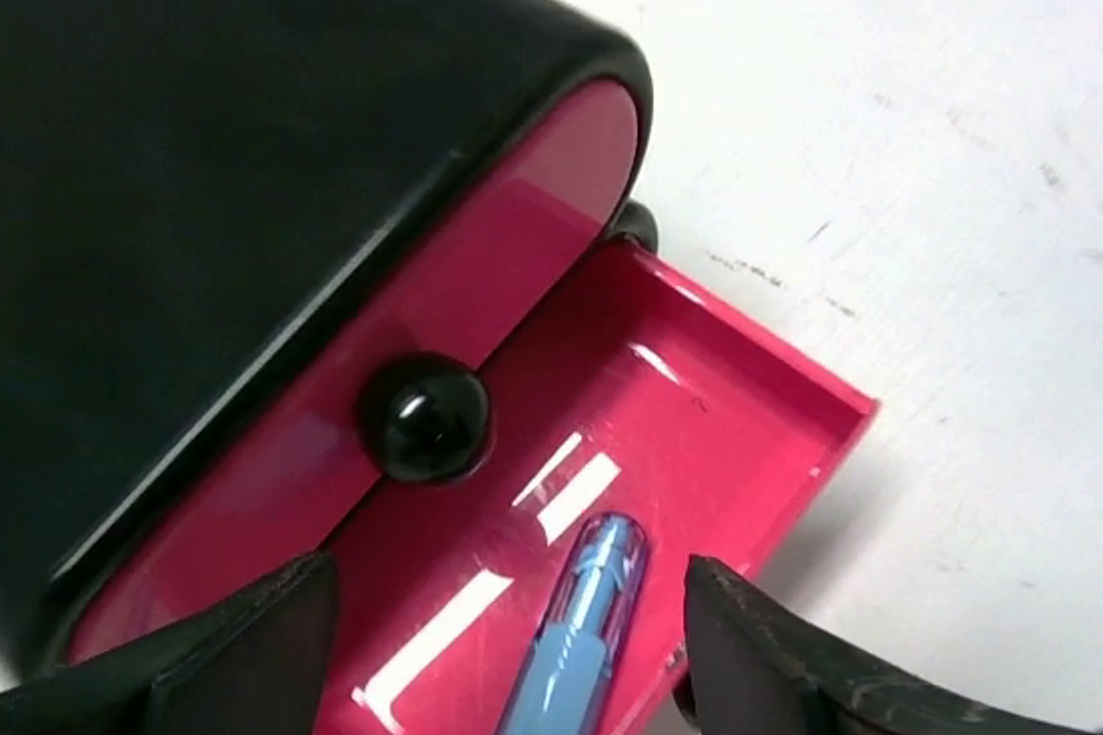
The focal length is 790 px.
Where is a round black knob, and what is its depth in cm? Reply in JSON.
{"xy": [422, 406], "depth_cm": 16.4}
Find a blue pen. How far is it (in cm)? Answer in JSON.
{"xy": [546, 728], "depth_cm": 21.3}
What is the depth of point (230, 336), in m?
0.147
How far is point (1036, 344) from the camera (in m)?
0.304
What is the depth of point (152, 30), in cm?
17.7
